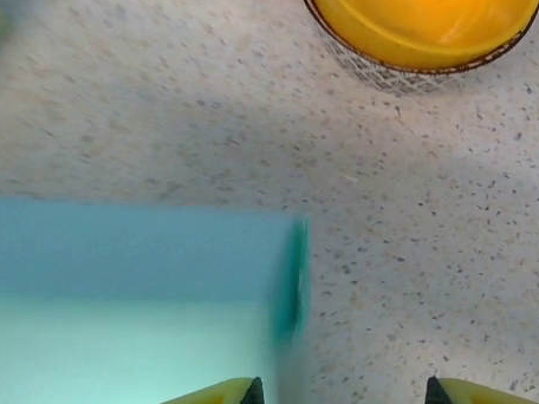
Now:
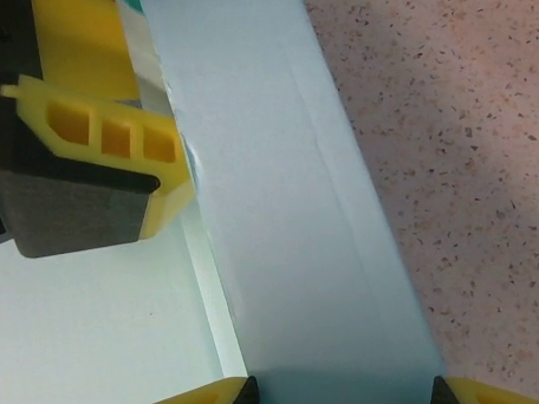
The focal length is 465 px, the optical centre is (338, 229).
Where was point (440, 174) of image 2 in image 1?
[331, 316]
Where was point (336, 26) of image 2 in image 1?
[202, 199]
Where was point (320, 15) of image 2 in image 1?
[185, 192]
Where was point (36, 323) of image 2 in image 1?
out of view
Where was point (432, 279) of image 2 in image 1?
out of view
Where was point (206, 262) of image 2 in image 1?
out of view
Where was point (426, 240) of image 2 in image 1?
[334, 381]
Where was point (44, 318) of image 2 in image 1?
out of view
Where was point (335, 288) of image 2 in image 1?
out of view
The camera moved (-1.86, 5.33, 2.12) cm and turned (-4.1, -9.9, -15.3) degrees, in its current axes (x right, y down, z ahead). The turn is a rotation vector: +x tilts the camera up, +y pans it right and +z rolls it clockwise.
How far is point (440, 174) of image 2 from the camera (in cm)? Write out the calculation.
In image 1: (331, 316)
Lens distortion: small
Corrected for the turn = (331, 316) rotated by (4.1, 9.9, 15.3) degrees = (392, 289)
Shift in y = 289 - 174 = 115 px
Pixels from centre = 289 - 229 = 60 px
Depth = (focal length * move down - pixels from centre * move ahead) / shift = (465 * 5.33 - 60 * 2.12) / 115 = (2478.45 - 127.2) / 115 = 2351.25 / 115 = 20.4 cm
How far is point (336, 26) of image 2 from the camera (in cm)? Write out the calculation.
In image 1: (202, 199)
Lens distortion: small
Corrected for the turn = (202, 199) rotated by (4.1, 9.9, 15.3) degrees = (301, 144)
Shift in y = 144 - 26 = 118 px
Pixels from centre = 144 - 229 = -85 px
Depth = (focal length * move down - pixels from centre * move ahead) / shift = (465 * 5.33 - (-85) * 2.12) / 118 = (2478.45 - (-180.2)) / 118 = 2658.65 / 118 = 22.5 cm
